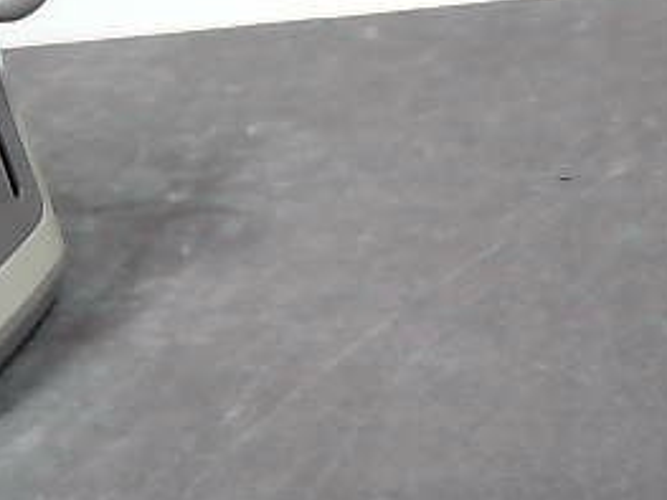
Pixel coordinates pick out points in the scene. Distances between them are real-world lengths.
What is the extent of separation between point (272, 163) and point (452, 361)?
0.708 feet

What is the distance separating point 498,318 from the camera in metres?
0.409

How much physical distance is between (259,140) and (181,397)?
236 mm

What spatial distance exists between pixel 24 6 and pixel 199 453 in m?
0.156

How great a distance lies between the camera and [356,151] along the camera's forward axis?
0.575 metres

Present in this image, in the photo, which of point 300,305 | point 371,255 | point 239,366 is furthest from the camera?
point 371,255

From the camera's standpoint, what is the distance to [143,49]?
2.610ft

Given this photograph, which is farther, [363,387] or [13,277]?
[13,277]

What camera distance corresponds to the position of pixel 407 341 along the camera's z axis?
0.406 meters

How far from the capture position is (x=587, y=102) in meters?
0.578

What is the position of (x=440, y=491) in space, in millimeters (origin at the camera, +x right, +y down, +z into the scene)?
(31, 70, 328)

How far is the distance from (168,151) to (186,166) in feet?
0.090

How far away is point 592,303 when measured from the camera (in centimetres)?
40.7

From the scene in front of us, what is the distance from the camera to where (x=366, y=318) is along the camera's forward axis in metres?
0.426

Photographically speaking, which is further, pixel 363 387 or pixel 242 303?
pixel 242 303

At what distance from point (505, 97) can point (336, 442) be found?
11.65 inches

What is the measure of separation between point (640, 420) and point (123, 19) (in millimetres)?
576

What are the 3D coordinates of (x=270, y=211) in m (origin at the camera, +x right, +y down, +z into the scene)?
(-0.029, -0.017, 0.526)

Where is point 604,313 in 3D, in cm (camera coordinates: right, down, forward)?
(9.6, 2.2, 40.0)

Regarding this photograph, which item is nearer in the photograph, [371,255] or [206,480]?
[206,480]

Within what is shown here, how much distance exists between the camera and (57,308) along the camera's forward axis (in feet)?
1.556

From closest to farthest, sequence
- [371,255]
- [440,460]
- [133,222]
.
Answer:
[440,460] < [371,255] < [133,222]

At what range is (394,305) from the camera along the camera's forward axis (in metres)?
0.430
